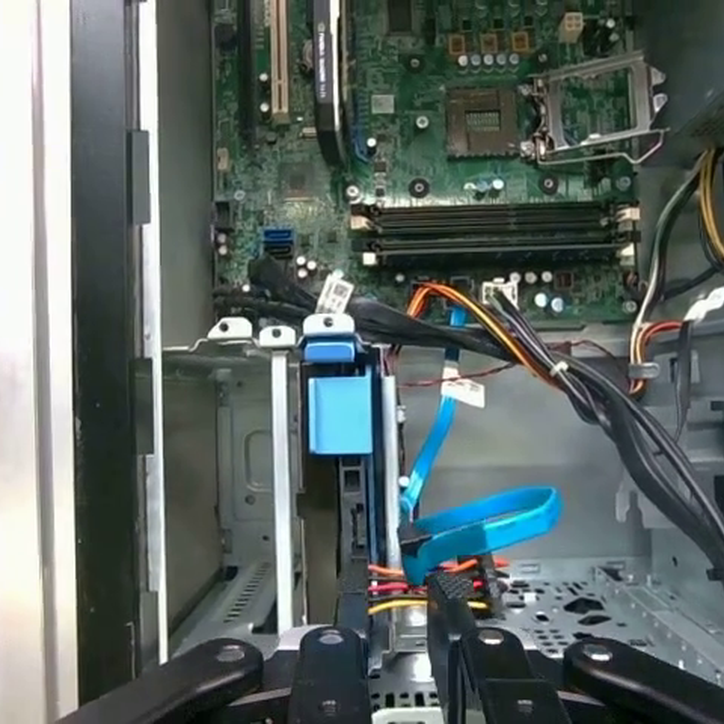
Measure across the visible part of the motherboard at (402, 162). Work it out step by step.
Physical size ≈ 24.0 cm
Edges: (216, 162), (631, 162)
Size in pixels = 631 - 216 = 415 px
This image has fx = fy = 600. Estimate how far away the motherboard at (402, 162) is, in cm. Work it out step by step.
Depth = focal length × physical size / size in pixels = 600 × 24.0 / 415 = 34.7 cm
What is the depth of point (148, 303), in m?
0.197
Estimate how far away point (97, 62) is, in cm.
19.3
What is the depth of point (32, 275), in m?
0.373
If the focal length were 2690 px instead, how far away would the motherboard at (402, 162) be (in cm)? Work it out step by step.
Depth = focal length × physical size / size in pixels = 2690 × 24.0 / 415 = 155.6 cm
